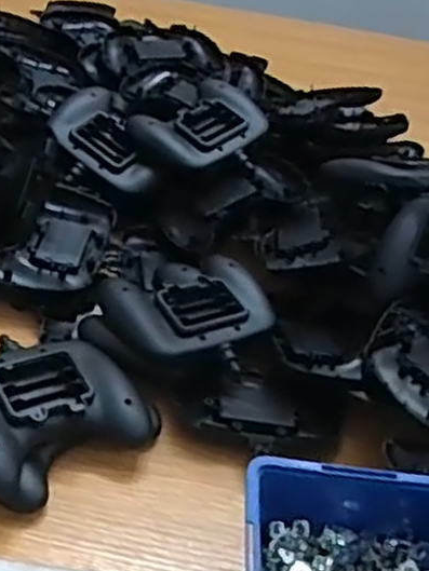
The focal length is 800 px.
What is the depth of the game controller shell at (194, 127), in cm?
70.5
